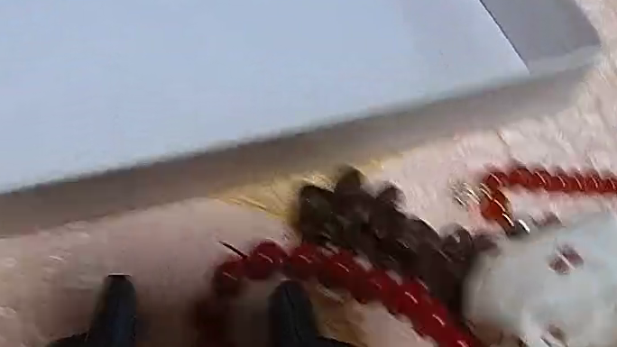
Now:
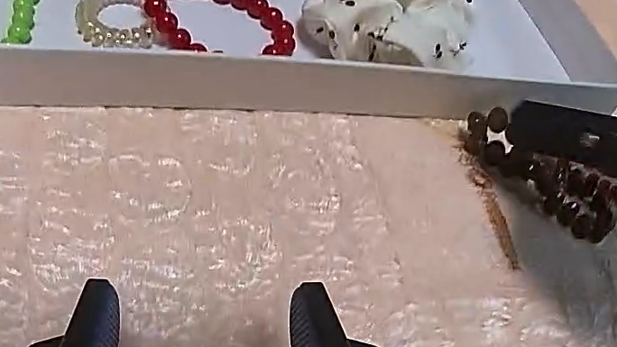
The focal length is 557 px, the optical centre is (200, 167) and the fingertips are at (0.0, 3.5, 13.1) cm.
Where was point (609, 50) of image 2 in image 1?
out of view
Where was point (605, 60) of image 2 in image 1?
[561, 1]
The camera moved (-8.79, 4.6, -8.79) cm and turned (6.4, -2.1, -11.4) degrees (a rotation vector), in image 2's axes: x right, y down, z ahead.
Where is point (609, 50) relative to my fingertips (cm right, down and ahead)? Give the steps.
In image 1: out of view, so can't triangulate
Depth by eye ~ 23.8 cm
Right of the camera ~ 22.3 cm
Down from the camera ~ -6.4 cm
From the fingertips = (right, down, depth) - fingertips = (22.3, -6.4, 23.8) - (0.0, 3.5, 13.1) = (22.3, -9.9, 10.7) cm
Between the fingers? no
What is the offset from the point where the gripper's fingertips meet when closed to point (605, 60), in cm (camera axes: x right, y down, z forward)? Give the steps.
In image 1: (561, 1)
Lens distortion: too large to triangulate
Depth by eye ~ 24.1 cm
Right of the camera ~ 22.1 cm
Down from the camera ~ -5.8 cm
From the fingertips = (right, down, depth) - fingertips = (22.1, -5.8, 24.1) - (0.0, 3.5, 13.1) = (22.1, -9.3, 11.0) cm
Between the fingers? no
